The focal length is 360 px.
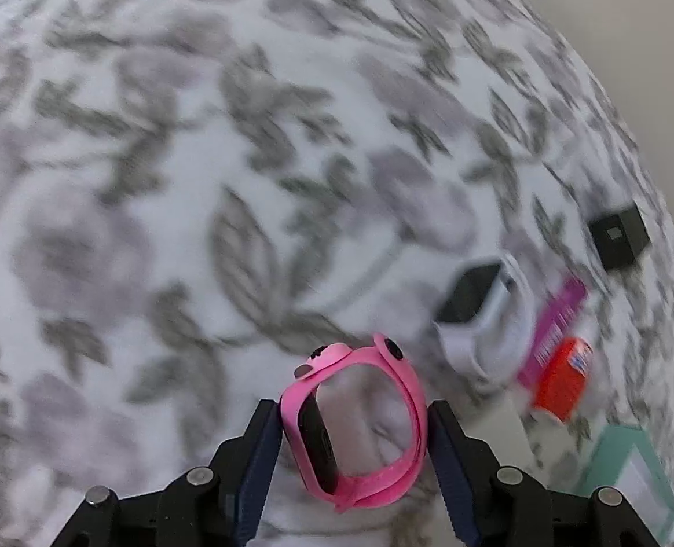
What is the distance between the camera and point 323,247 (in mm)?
157

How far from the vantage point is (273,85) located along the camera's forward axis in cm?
16.5

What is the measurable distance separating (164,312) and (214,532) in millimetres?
97

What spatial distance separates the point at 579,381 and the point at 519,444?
2.56 inches

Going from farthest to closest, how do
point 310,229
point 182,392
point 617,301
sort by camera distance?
1. point 617,301
2. point 310,229
3. point 182,392

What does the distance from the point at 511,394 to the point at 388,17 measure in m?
0.259

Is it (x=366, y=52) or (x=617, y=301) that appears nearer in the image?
(x=366, y=52)

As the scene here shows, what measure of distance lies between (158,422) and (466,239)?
173mm

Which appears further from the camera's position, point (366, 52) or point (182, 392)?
point (366, 52)

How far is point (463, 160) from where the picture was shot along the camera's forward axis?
0.191 m

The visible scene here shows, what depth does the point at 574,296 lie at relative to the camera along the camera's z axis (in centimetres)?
18.9

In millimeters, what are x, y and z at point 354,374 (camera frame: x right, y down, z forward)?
(7, 44, 151)

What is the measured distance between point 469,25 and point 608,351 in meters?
0.282

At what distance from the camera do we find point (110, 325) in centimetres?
12.5

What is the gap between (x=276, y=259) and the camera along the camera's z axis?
0.151m

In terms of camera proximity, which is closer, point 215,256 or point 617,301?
point 215,256

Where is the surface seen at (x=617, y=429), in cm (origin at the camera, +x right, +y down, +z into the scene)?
(20.9, 10.8, 18.4)

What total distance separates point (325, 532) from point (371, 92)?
22.8cm

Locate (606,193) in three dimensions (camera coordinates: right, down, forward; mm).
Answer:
(229, -77, 237)

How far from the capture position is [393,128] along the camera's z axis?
0.181 meters

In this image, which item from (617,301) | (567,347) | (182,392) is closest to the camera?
(182,392)

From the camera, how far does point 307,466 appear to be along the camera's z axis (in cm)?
11.2

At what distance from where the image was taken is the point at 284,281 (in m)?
0.150
